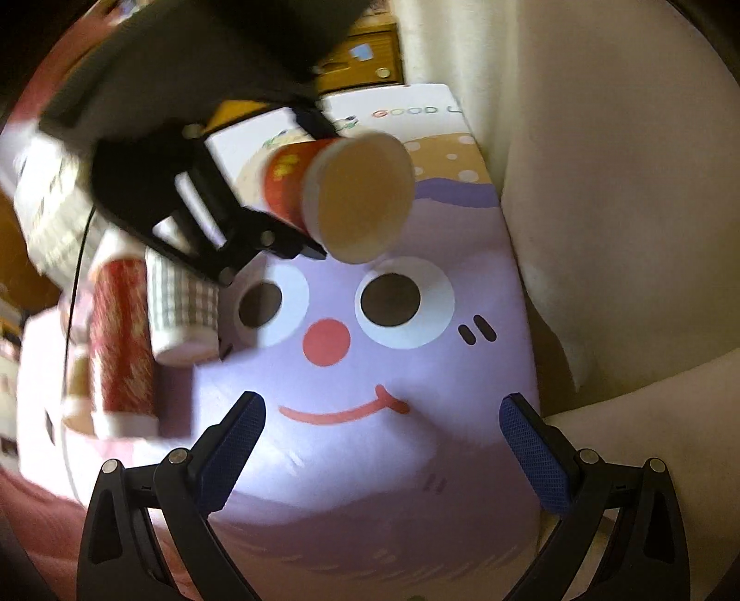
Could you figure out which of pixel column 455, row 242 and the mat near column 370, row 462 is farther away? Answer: pixel column 455, row 242
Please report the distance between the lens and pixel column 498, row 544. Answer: roughly 0.10 metres
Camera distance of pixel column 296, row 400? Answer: roughly 0.15 metres
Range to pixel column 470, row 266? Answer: roughly 0.16 metres
